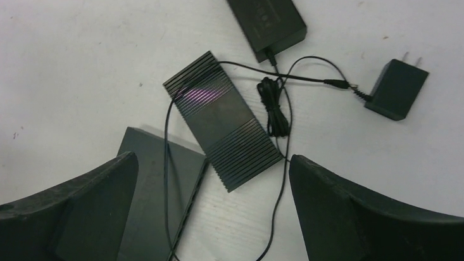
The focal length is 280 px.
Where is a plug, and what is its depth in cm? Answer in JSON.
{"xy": [402, 79], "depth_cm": 25.5}
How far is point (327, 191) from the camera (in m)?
0.098
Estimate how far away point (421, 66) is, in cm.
27.5
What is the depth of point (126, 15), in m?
0.357
